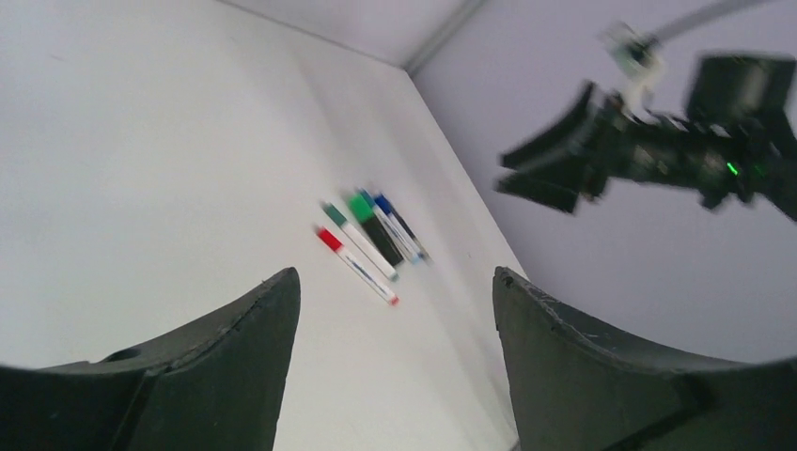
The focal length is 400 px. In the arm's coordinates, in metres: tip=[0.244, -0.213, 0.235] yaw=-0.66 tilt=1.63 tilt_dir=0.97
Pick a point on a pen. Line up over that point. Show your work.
Pen: pixel (333, 243)
Spot straight below the gripper: (177, 429)
Gap right in the picture ≈ 0.091 m
Gap up in the picture ≈ 0.216 m
Picture right, in the arm's axes = (cos(yaw), sin(yaw)) = (cos(-0.66), sin(-0.66)) = (0.790, -0.613)
Picture up, in the arm's axes = (-sin(yaw), cos(yaw)) = (0.613, 0.790)
Move = gap right × picture right + gap up × picture up = 0.091 × (0.790, -0.613) + 0.216 × (0.613, 0.790) = (0.204, 0.115) m
Target = tip + move = (0.244, -0.213) + (0.204, 0.115) = (0.448, -0.098) m
Distance to move = √(0.204² + 0.115²) = 0.234 m
Lined up before the move (within 0.02 m)? 0.234 ≥ 0.02, so no
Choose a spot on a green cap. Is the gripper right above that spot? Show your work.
Green cap: pixel (330, 210)
Spot straight below the gripper: (177, 429)
Gap right in the picture ≈ 0.079 m
Gap up in the picture ≈ 0.261 m
Picture right, in the arm's axes = (cos(yaw), sin(yaw)) = (cos(-0.66), sin(-0.66)) = (0.790, -0.613)
Picture up, in the arm's axes = (-sin(yaw), cos(yaw)) = (0.613, 0.790)
Move = gap right × picture right + gap up × picture up = 0.079 × (0.790, -0.613) + 0.261 × (0.613, 0.790) = (0.222, 0.158) m
Target = tip + move = (0.244, -0.213) + (0.222, 0.158) = (0.466, -0.055) m
Distance to move = √(0.222² + 0.158²) = 0.272 m
Lined up (within 0.02 m)? 0.272 ≥ 0.02, so no
